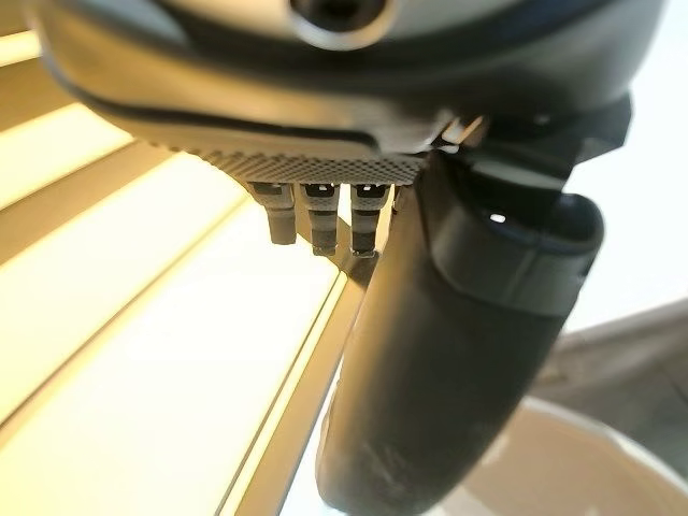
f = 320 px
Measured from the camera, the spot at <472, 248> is 5.4 cm away.
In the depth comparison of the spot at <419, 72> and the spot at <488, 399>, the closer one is the spot at <419, 72>.
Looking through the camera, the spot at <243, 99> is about 4.8 cm away.
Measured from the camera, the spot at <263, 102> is 4.8 cm away.
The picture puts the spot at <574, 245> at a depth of 5.1 cm.
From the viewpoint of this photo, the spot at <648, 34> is 4.1 cm away.
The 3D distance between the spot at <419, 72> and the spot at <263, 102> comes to 2.3 cm.
